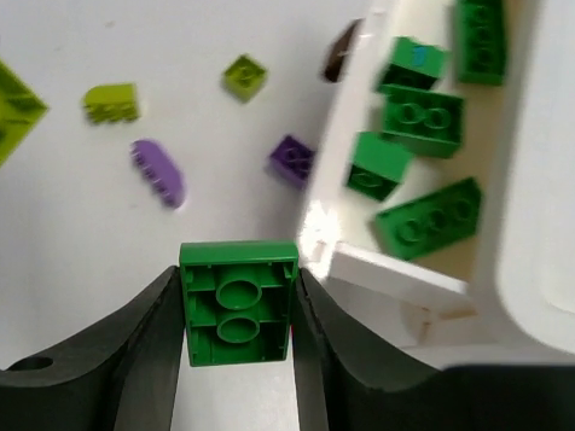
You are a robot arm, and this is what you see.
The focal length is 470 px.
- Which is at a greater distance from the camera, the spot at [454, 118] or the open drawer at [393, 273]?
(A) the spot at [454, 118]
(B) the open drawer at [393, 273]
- A
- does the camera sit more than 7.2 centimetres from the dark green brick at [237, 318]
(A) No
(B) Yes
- B
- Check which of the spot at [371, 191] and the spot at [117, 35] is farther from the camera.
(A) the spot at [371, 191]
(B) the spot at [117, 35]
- B
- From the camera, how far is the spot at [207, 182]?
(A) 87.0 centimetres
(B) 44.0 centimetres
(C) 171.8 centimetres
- B
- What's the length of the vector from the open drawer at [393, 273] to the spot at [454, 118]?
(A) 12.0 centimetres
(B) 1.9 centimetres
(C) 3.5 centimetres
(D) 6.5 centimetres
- A
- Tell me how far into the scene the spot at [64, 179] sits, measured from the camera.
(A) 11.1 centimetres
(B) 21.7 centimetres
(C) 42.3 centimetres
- C
